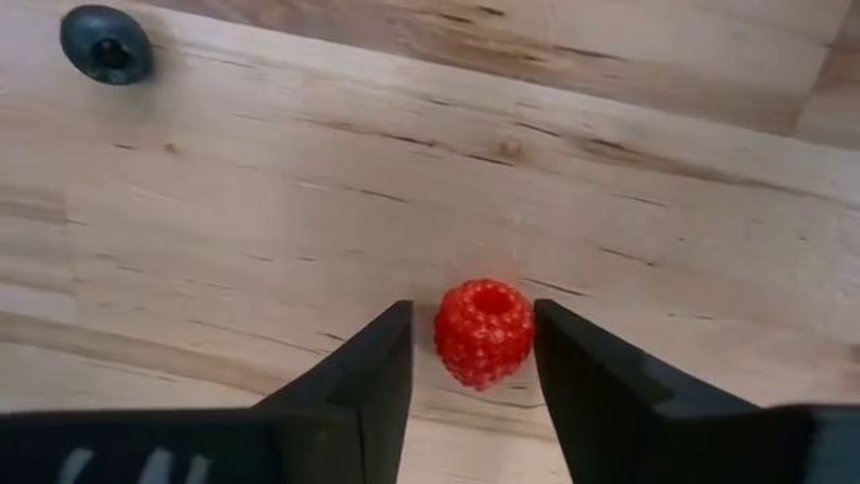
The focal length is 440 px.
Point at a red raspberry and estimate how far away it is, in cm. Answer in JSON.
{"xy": [480, 331], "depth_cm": 9.5}
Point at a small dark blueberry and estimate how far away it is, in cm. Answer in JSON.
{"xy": [109, 42], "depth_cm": 8.8}
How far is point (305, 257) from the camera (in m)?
0.11
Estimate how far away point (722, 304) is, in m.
0.11
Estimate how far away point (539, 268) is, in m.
0.11
